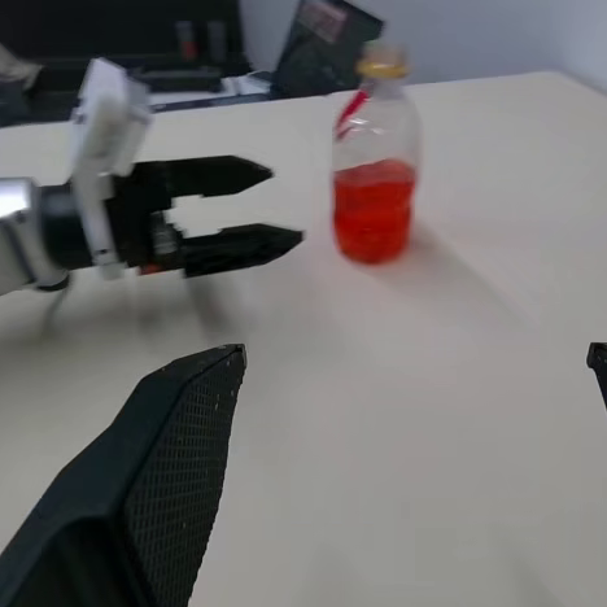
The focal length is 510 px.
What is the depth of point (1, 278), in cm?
28.4
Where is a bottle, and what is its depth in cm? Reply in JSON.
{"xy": [376, 156], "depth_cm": 35.8}
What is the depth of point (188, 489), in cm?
7.2
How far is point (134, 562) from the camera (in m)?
0.059
